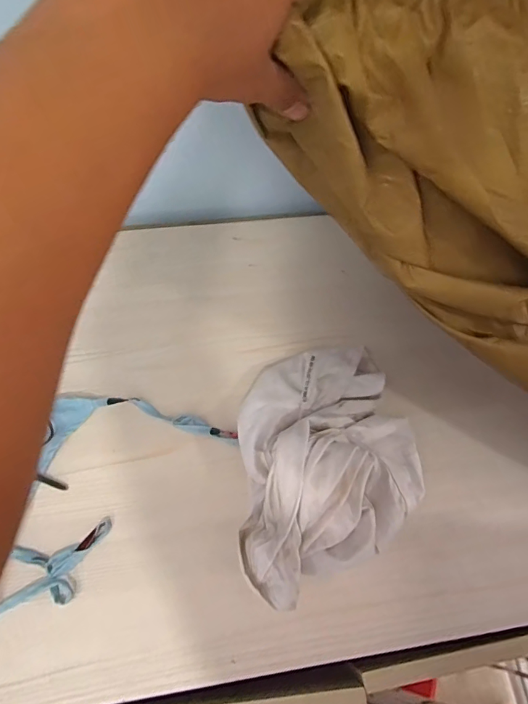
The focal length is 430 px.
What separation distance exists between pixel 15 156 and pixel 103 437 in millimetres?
416

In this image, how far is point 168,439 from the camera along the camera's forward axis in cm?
49.9

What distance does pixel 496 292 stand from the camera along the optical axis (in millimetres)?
311

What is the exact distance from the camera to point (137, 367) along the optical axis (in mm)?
547

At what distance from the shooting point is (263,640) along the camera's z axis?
42.7 centimetres

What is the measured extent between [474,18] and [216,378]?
1.391 ft

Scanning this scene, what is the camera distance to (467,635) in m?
0.455

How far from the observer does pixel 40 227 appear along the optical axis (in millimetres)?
130

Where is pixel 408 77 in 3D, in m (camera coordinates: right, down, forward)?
(0.077, -0.148, 0.231)

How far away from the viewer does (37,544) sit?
1.443 feet

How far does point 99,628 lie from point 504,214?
0.498m

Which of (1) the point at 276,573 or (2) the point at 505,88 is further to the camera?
(1) the point at 276,573

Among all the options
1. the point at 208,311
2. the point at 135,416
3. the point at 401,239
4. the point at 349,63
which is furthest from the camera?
the point at 208,311

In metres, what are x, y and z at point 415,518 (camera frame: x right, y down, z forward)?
(0.176, 0.194, 0.499)

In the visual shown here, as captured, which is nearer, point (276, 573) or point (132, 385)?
point (276, 573)

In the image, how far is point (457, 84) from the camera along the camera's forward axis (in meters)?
0.241

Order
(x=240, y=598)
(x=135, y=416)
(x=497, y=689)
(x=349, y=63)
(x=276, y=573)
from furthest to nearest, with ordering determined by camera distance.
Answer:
(x=497, y=689)
(x=135, y=416)
(x=240, y=598)
(x=276, y=573)
(x=349, y=63)

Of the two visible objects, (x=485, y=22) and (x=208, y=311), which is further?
(x=208, y=311)

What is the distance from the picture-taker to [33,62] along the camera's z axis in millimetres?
119

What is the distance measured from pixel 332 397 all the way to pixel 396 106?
0.321 meters

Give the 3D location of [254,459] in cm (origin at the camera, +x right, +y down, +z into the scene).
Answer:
(-1.0, 11.4, 45.4)

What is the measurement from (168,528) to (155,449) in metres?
0.087

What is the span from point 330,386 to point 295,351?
7.8 cm
